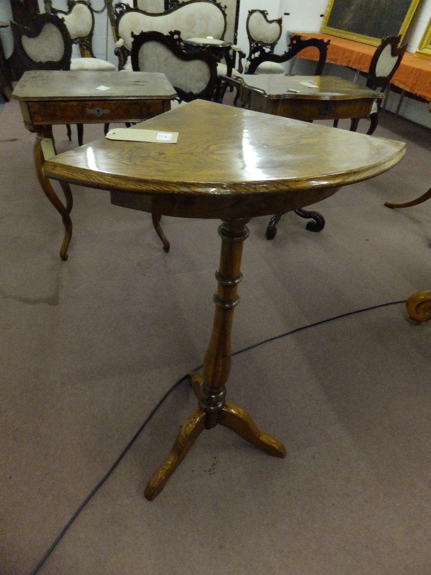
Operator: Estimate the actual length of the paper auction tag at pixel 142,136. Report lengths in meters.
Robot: About 0.132 m
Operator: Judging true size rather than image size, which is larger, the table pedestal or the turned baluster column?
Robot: The table pedestal
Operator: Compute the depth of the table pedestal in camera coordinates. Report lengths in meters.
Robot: About 1.043 m
